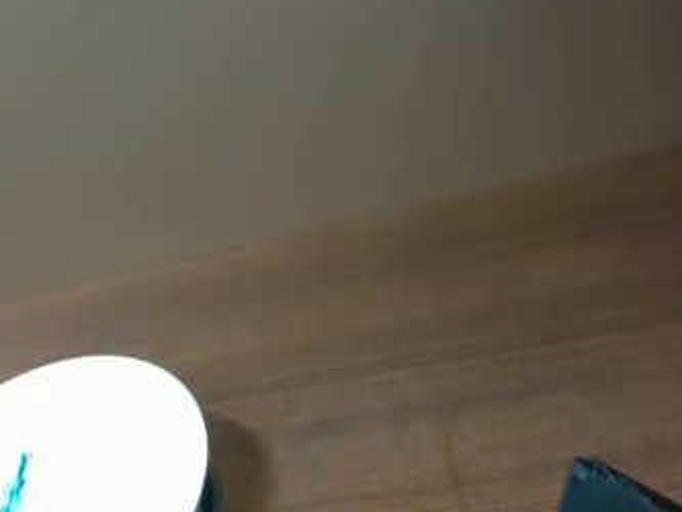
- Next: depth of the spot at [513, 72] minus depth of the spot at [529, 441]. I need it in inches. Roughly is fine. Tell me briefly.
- 9 inches farther.
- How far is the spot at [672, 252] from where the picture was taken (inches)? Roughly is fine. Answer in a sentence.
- It's 20 inches away.
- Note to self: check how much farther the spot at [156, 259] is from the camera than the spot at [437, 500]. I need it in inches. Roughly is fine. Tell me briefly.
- 11 inches more distance.
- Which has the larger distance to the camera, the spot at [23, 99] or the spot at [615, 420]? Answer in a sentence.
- The spot at [23, 99] is further away.
